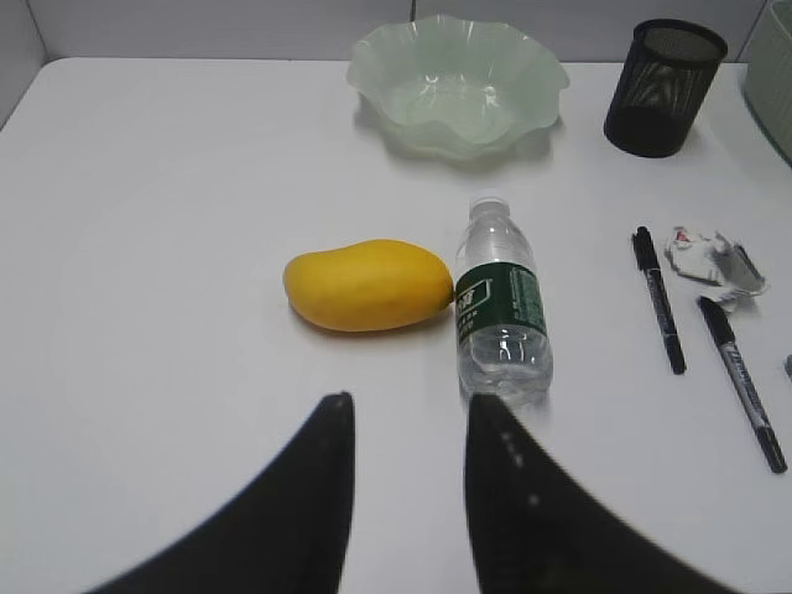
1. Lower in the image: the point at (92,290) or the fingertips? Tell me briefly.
In the image, the fingertips appear lower than the point at (92,290).
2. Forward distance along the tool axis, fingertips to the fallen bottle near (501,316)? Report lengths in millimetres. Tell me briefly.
Approx. 251 millimeters.
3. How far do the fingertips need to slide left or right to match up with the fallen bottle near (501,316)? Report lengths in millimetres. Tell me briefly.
For the fallen bottle near (501,316): 62 millimeters to the right.
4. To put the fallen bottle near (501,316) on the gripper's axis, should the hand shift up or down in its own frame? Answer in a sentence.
In the gripper frame, pointing straight at the fallen bottle near (501,316) requires the gripper to move down.
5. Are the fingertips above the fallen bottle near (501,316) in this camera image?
No.
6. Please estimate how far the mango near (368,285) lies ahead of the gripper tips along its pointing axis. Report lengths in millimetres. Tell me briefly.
277 millimeters or so.
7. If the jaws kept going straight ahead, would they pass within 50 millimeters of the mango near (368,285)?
No.
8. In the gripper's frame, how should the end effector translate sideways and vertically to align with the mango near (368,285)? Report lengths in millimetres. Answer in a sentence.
In gripper coordinates, pointing the fingers straight at the mango near (368,285) calls for a shift of 23 millimeters to the left and 76 millimeters down.
